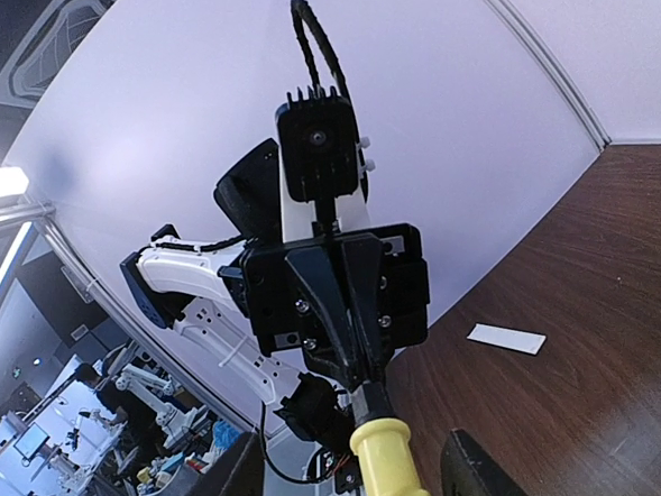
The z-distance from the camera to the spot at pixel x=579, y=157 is 0.69 meters.
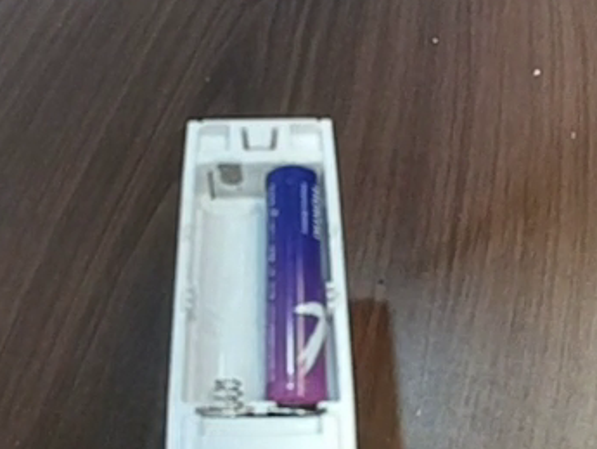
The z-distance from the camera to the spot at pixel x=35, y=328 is 0.20 meters.
